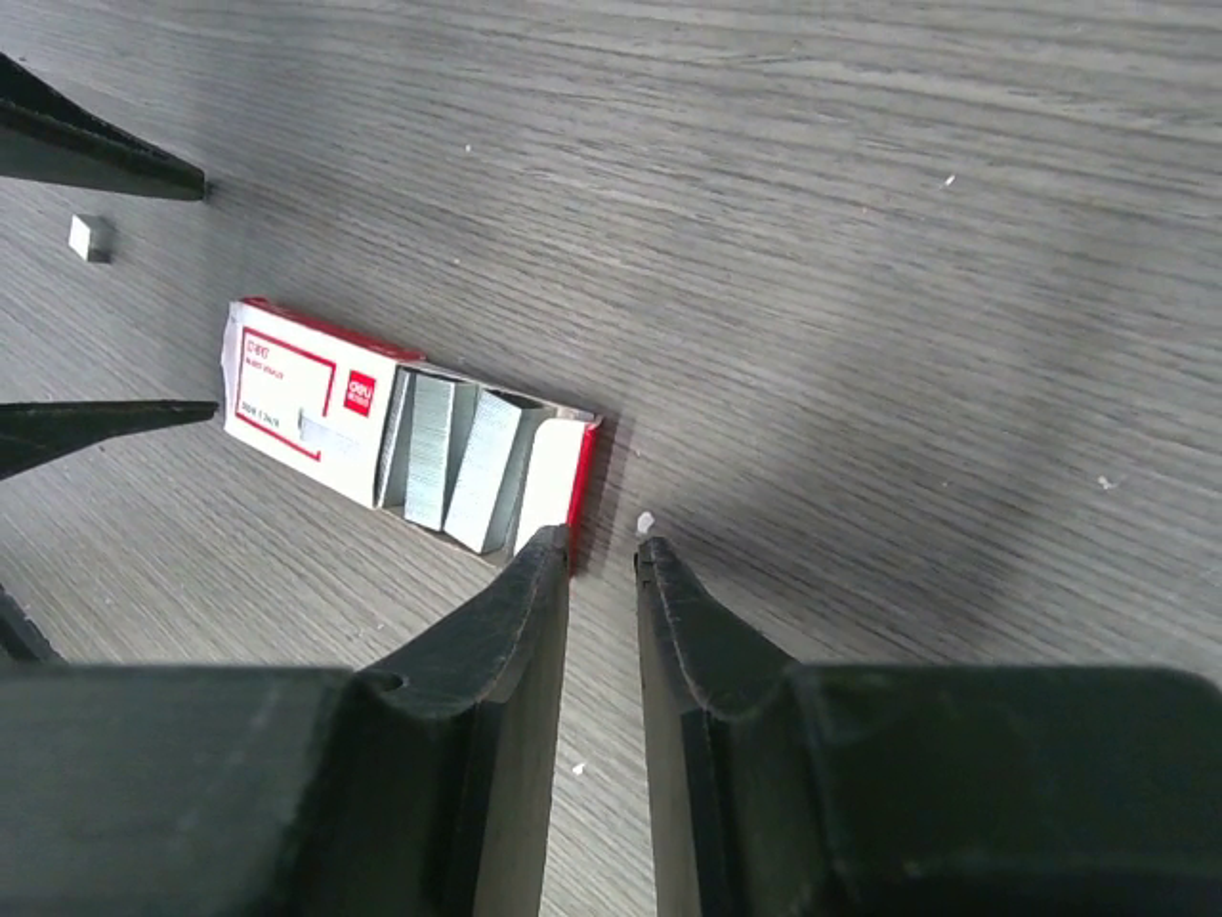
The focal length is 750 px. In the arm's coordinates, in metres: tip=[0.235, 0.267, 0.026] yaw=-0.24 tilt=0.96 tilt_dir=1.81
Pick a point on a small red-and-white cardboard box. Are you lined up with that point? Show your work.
Small red-and-white cardboard box: at (316, 390)
Where the gripper would land if it went straight down: (630, 540)
Offset right in the image ≈ -0.087 m
Offset up in the image ≈ 0.032 m
Image right, in the arm's axes = (cos(yaw), sin(yaw)) = (cos(-0.24), sin(-0.24)) = (0.971, -0.238)
Image up, in the arm's axes = (-sin(yaw), cos(yaw)) = (0.238, 0.971)
Move = offset right × image right + offset up × image up = -0.087 × (0.971, -0.238) + 0.032 × (0.238, 0.971) = (-0.077, 0.052) m
New position = tip + move = (0.235, 0.267) + (-0.077, 0.052) = (0.158, 0.319) m
Distance to move = √((-0.077)² + 0.052²) = 0.093 m
Lined up (within 0.02 m)? 0.093 ≥ 0.02, so no
